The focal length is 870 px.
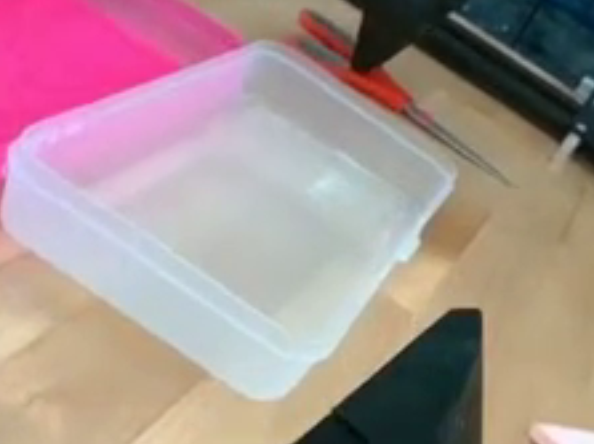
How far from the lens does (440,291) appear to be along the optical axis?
45.7cm

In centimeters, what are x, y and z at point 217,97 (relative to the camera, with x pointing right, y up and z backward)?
(-3.9, 6.6, -47.2)

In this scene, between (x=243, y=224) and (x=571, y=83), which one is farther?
(x=571, y=83)

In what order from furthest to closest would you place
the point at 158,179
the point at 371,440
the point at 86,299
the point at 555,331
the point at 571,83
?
the point at 571,83 → the point at 555,331 → the point at 158,179 → the point at 86,299 → the point at 371,440

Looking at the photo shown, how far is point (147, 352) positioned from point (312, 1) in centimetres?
47.6

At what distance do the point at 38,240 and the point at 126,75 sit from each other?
16.8 cm

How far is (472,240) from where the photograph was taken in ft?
1.702

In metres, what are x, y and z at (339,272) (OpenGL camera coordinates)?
(0.022, -0.025, -0.425)

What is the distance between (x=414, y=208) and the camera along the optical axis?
481 millimetres

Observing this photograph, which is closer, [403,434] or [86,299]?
[403,434]

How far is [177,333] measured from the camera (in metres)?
0.332

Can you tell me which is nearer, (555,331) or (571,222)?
(555,331)

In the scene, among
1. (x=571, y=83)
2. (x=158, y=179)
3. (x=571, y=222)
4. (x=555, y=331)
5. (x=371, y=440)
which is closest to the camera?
(x=371, y=440)

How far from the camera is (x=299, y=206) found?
458 mm

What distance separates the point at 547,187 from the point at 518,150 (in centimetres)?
4.8

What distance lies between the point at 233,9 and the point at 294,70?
17.6cm

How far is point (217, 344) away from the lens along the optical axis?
0.325 meters

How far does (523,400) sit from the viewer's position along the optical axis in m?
0.408

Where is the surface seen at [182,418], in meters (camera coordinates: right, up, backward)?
(-0.038, -0.069, -0.319)

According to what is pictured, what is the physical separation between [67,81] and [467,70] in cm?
41.4

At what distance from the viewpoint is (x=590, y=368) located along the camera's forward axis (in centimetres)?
45.8

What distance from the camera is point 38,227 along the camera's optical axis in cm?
34.1

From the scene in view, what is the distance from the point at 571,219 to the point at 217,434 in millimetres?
381
